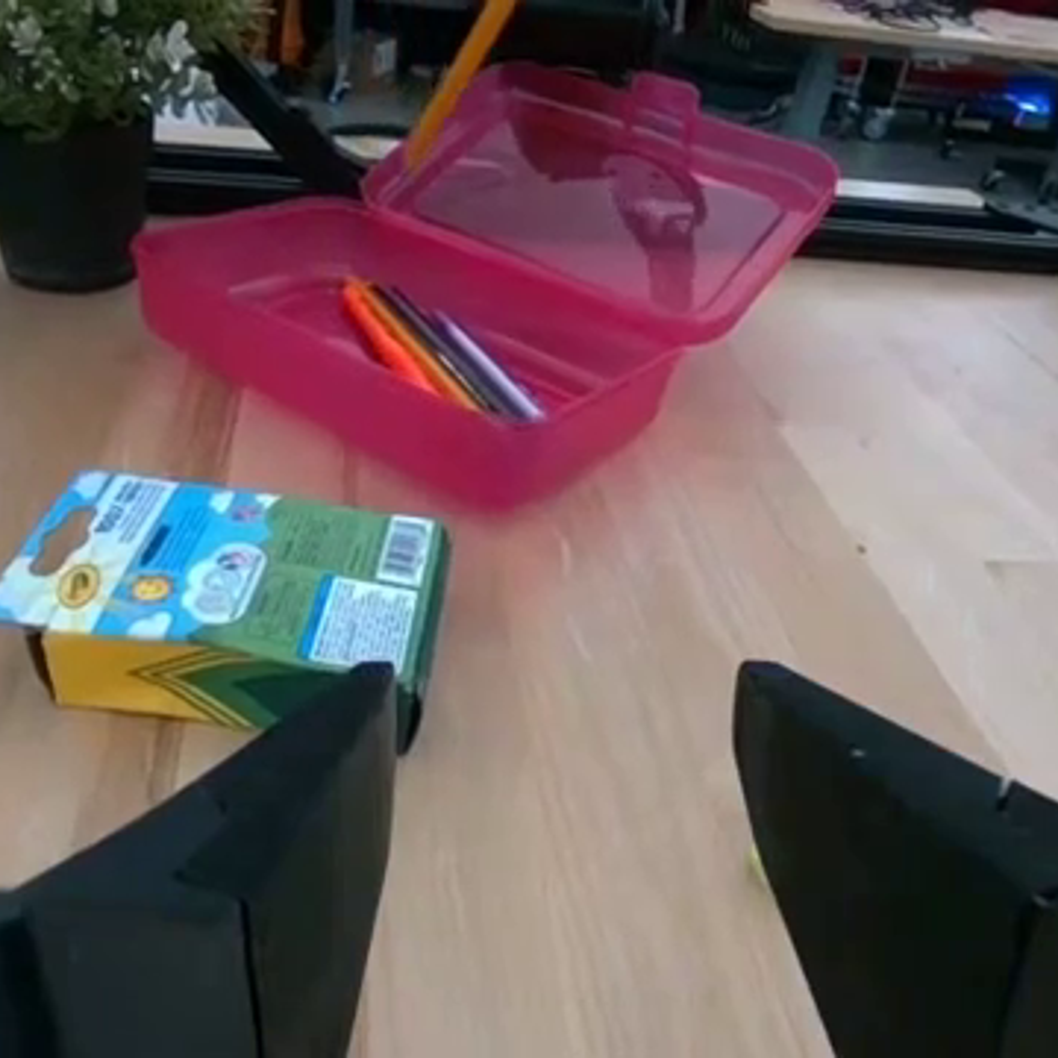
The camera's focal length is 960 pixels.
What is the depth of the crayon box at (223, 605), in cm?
25.9
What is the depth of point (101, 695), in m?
0.253
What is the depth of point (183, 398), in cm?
39.3
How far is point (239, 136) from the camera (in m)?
0.605
